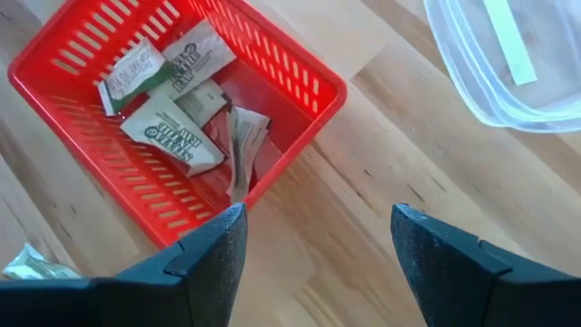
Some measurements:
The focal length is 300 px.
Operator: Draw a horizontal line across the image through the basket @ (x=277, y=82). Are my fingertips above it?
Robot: no
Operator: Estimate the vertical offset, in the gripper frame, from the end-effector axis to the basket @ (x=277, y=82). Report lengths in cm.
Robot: up: 4 cm
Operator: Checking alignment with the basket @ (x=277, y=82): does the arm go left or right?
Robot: left
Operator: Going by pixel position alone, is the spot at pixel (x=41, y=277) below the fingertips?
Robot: yes
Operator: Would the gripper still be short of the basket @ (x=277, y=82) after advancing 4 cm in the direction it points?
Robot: yes
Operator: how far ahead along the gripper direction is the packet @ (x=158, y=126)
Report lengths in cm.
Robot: 9 cm
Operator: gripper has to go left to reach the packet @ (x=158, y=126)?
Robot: yes
